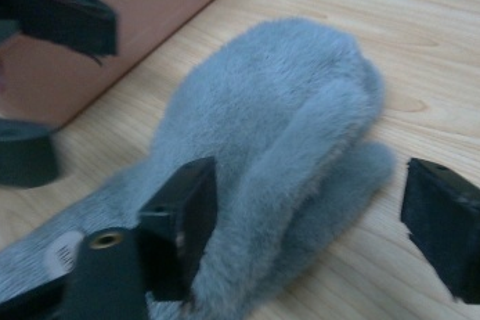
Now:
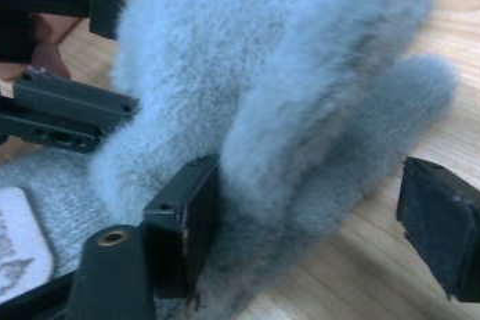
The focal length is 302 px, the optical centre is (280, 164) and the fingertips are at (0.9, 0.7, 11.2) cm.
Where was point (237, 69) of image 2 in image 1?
[250, 137]
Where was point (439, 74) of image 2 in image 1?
[383, 155]
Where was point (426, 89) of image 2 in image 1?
[375, 165]
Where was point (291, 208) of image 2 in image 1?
[289, 231]
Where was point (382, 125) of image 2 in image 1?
[347, 188]
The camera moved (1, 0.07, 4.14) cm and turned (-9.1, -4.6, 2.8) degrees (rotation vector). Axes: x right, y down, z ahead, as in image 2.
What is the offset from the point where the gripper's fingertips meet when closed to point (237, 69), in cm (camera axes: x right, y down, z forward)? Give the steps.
Match in image 1: (250, 137)
Lens distortion: small
Without the rotation = (250, 137) rotated by (9.1, 4.6, -2.8) degrees = (271, 89)
Disparity in x = 271 - 237 = 34 px
Pixels from centre = 271 - 280 = -9 px
Depth = (focal length × move right - pixels from centre × move ahead) / disparity = (302 × 1 - (-9) × 4.14) / 34 = (302 - (-37.26)) / 34 = 339.26 / 34 = 10.0 cm
Right of the camera = (x - centre x) × depth / focal length = (237 - 280) × 10.0 / 302 = -1.4 cm
Down from the camera = (y - centre y) × depth / focal length = (69 - 164) × 10.0 / 302 = -3.1 cm
From the fingertips = (right, down, depth) - fingertips = (-1.4, -3.1, 10.0) - (0.9, 0.7, 11.2) = (-2.3, -3.8, -1.2) cm
Would closing now pinch that exact spot? no
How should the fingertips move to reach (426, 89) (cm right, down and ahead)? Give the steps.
Match in image 1: (375, 165)
Lens distortion: small
Without the rotation = (375, 165) rotated by (9.1, 4.6, -2.8) degrees = (403, 110)
Disparity in x = 403 - 426 = -23 px
Pixels from centre = 403 - 280 = 123 px
Depth = (focal length × move right - pixels from centre × move ahead) / disparity = (302 × 1 - 123 × 4.14) / (-23) = (302 - 509.22) / (-23) = -207.22 / (-23) = 9.0 cm
Right of the camera = (x - centre x) × depth / focal length = (426 - 280) × 9.0 / 302 = 4.4 cm
Down from the camera = (y - centre y) × depth / focal length = (89 - 164) × 9.0 / 302 = -2.2 cm
From the fingertips = (right, down, depth) - fingertips = (4.4, -2.2, 9.0) - (0.9, 0.7, 11.2) = (3.5, -2.9, -2.2) cm
Would closing now pinch that exact spot? no
